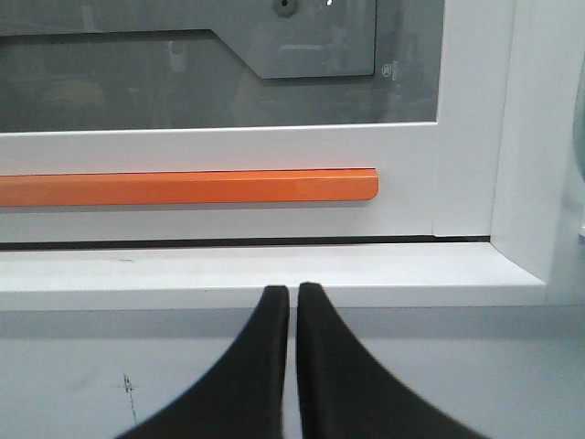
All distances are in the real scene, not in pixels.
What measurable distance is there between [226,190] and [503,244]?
0.245 meters

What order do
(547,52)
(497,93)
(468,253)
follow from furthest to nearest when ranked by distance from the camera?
(468,253) > (497,93) > (547,52)

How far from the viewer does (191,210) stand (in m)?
0.412

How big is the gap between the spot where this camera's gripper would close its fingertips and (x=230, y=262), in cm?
28.3

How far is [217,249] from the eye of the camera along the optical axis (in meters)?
0.420

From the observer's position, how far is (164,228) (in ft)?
1.375

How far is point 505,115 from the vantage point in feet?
1.201

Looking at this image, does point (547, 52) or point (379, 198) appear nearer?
point (547, 52)

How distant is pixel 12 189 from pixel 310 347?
394mm

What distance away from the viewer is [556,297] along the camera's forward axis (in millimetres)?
373

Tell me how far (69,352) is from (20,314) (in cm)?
5.4

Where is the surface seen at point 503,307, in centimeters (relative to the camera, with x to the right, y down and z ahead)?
(17.6, 8.6, 38.7)

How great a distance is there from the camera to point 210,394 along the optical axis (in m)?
0.068

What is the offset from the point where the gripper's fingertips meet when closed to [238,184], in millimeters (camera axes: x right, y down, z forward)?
(-51, -49, 269)

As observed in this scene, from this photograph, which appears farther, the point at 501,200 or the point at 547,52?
the point at 501,200

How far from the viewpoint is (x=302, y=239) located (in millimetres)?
429

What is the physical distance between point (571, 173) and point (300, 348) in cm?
30.6

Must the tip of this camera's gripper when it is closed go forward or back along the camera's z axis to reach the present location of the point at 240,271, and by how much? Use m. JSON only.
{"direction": "forward", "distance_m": 0.264}

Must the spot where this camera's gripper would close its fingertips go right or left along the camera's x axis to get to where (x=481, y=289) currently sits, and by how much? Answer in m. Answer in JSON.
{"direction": "right", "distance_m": 0.151}

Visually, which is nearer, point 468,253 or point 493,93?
point 493,93

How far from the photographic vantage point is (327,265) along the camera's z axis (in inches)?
15.48

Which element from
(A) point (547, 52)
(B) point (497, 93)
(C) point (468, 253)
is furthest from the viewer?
(C) point (468, 253)

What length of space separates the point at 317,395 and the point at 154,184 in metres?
0.342

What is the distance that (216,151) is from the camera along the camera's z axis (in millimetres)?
400

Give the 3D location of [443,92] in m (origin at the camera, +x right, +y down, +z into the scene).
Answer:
(0.120, -0.093, 0.368)

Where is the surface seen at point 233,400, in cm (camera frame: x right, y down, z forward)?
(-0.9, 2.9, 6.7)

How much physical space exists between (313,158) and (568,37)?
20.6 cm
